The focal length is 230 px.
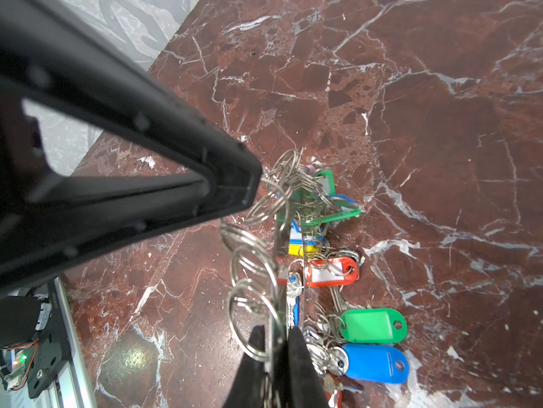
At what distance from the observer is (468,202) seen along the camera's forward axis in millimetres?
179

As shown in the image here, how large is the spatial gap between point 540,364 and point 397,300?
0.079m

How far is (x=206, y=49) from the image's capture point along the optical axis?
438 mm

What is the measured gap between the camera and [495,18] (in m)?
0.220

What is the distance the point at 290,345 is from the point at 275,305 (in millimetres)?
13

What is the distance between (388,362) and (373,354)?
0.033 ft

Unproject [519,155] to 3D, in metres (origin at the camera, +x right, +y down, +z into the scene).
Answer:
(0.192, -0.035, 0.176)

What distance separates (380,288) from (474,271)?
64 millimetres

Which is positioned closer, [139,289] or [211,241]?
[211,241]

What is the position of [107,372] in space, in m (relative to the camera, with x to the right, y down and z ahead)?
(-0.199, 0.191, 0.277)

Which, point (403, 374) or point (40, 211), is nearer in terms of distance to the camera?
point (40, 211)

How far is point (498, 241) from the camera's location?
16.4cm

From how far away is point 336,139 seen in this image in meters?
0.250

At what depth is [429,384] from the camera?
154 mm

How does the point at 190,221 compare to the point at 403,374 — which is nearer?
the point at 190,221

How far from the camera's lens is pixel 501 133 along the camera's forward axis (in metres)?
0.186

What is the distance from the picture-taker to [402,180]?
0.676 feet

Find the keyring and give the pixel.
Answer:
[273,275]
